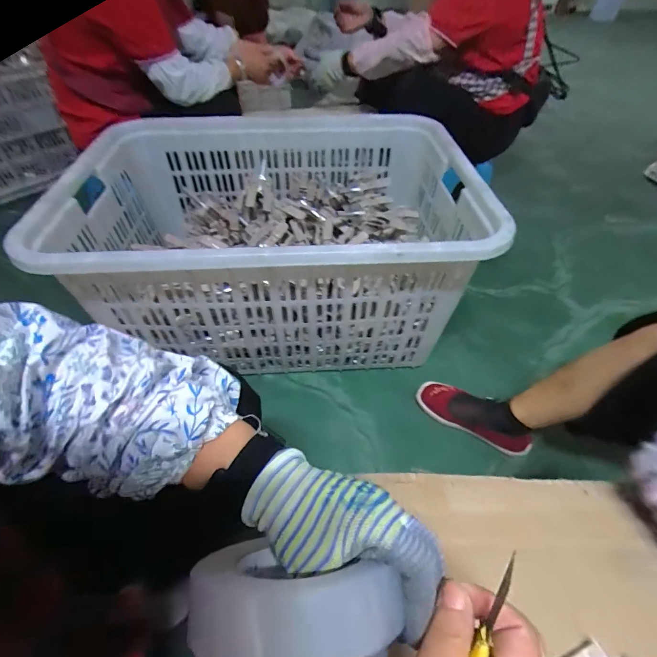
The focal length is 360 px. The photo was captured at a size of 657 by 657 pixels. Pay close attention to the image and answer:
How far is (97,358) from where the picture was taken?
267 millimetres

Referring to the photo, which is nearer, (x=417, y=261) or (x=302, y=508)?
(x=302, y=508)

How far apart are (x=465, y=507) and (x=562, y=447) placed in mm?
493

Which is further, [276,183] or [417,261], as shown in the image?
[276,183]

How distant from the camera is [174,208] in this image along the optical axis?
1.053m

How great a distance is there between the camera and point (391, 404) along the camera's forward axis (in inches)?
31.58

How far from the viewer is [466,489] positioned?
0.412m

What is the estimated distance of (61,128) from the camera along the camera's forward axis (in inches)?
57.22

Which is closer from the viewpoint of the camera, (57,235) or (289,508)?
(289,508)

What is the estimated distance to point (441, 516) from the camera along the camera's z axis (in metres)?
0.391

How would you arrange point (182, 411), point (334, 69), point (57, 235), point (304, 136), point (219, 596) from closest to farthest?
point (219, 596), point (182, 411), point (57, 235), point (304, 136), point (334, 69)

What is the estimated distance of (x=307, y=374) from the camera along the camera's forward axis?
88.0cm

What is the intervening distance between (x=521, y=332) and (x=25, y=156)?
1.976 metres

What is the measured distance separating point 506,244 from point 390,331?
28.5cm

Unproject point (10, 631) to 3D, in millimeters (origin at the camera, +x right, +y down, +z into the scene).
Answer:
(-249, 238, 277)

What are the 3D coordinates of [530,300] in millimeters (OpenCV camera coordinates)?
(600, -82, 1061)

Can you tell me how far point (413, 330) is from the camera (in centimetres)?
76.2

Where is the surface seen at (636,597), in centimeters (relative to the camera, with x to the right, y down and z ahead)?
(31.1, 27.2, 36.2)

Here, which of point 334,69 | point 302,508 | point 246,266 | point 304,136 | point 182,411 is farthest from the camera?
point 334,69

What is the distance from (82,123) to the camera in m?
1.068

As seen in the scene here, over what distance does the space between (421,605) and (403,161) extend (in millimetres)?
993

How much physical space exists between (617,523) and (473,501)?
16.0 centimetres

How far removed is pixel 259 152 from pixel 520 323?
2.892 feet
